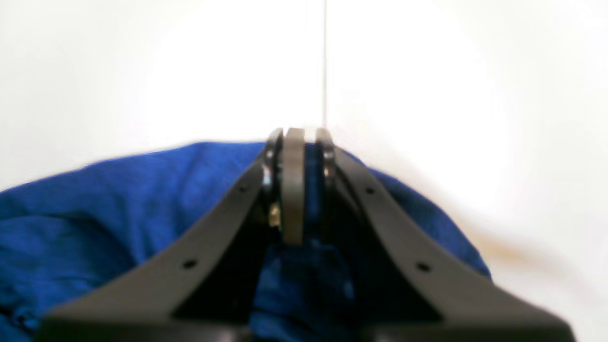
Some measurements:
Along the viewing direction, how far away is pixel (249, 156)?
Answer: 144 mm.
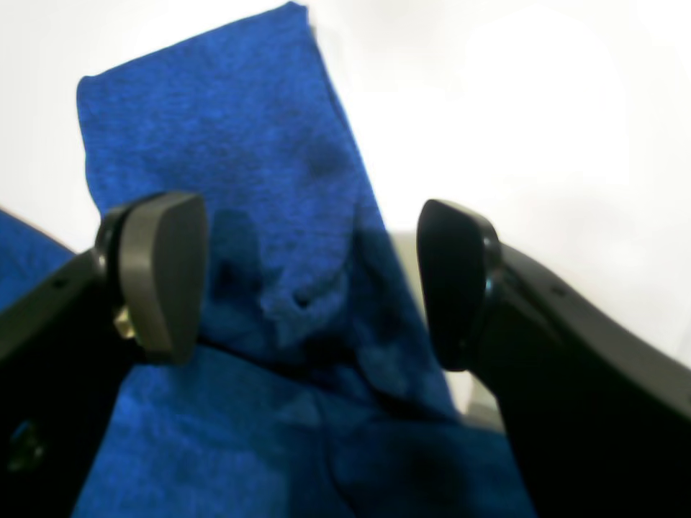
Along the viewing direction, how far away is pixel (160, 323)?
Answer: 77 mm.
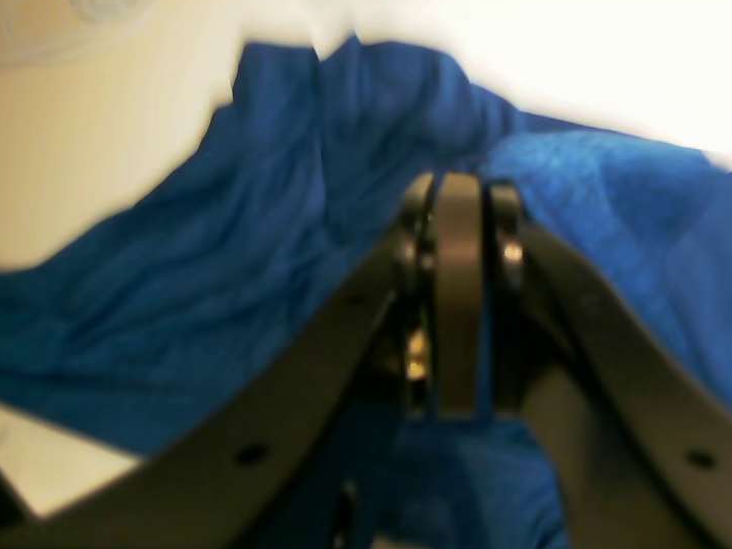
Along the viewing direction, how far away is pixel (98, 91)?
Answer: 482 mm.
